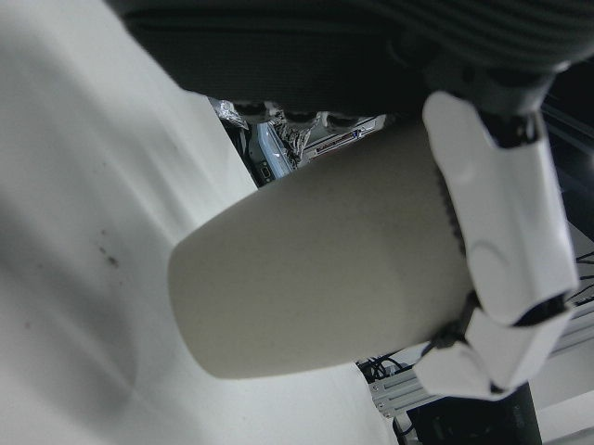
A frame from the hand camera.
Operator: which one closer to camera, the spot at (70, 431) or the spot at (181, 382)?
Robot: the spot at (70, 431)
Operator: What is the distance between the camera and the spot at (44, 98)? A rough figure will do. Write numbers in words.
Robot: seventeen centimetres
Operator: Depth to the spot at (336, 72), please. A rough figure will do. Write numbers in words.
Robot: nine centimetres
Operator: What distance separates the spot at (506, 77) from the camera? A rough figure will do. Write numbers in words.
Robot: seven centimetres
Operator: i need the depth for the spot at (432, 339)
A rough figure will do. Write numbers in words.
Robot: eleven centimetres
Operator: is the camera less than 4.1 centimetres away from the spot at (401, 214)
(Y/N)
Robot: N
